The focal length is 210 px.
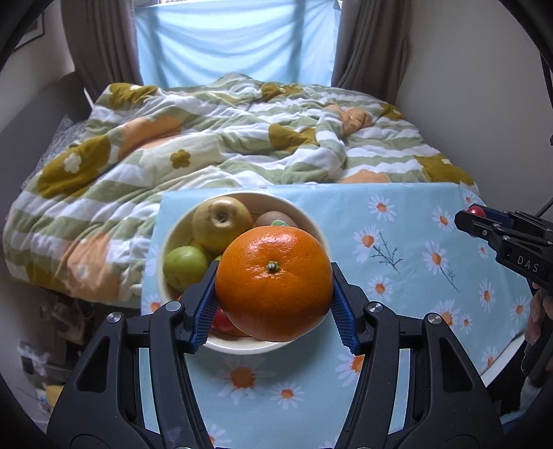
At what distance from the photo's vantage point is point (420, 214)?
0.319 metres

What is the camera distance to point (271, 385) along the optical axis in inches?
6.69

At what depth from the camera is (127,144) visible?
1.941 feet

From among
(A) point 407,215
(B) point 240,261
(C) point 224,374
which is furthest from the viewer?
(A) point 407,215

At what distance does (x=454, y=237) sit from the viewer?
290mm

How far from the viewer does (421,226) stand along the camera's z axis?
0.303 metres

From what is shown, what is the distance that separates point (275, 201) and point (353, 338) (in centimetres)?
22.4

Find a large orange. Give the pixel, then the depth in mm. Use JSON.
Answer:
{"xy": [273, 282], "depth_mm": 80}

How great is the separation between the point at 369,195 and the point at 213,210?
257 mm

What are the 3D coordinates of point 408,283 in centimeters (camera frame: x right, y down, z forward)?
(18.7, 10.2, 24.3)

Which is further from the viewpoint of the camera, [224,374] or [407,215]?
[407,215]

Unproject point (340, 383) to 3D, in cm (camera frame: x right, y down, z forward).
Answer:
(7.3, 19.1, 17.0)

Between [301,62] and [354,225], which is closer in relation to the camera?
[354,225]

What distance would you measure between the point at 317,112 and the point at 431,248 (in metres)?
0.739

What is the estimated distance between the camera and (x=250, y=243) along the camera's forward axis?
9.3cm

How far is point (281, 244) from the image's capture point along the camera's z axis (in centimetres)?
9.0

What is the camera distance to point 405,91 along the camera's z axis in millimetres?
1016

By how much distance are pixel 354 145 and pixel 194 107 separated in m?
0.640
